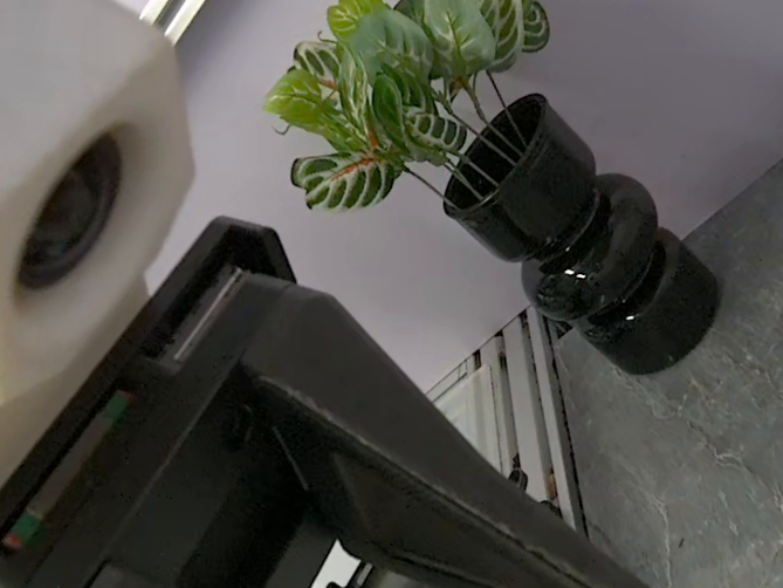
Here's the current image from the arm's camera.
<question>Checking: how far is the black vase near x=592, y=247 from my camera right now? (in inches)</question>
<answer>20</answer>
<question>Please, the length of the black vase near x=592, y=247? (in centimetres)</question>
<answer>20</answer>
